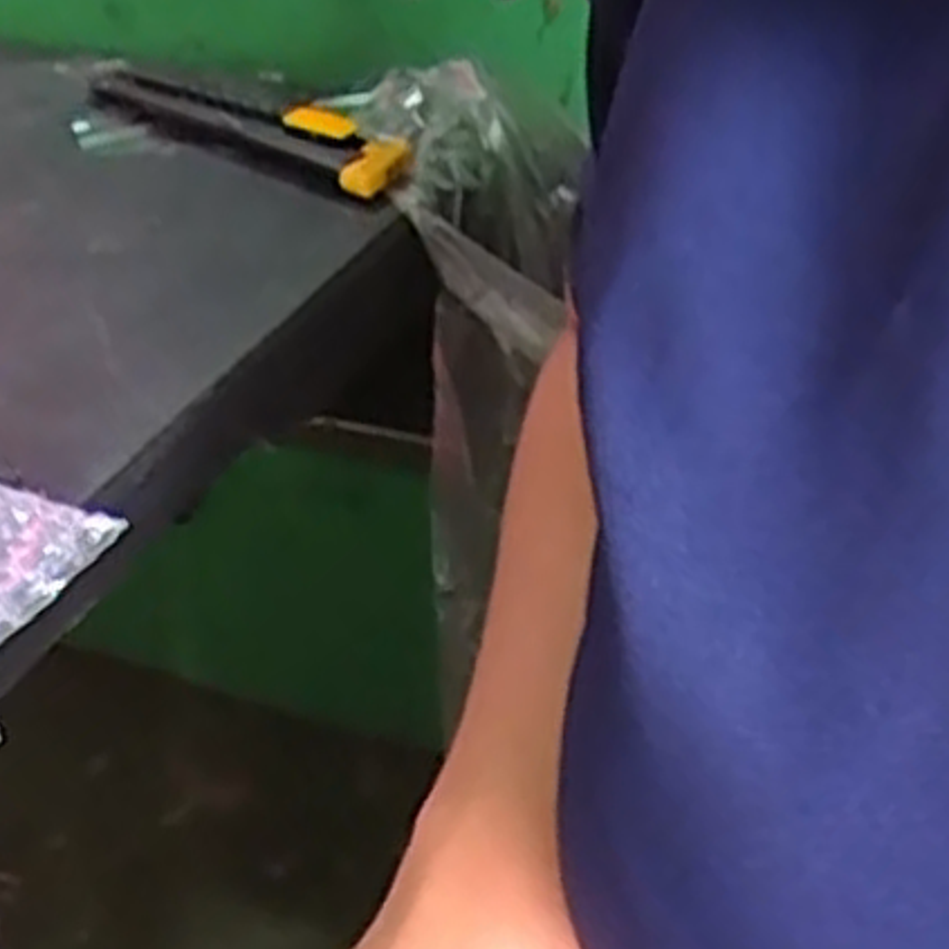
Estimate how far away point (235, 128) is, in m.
0.567
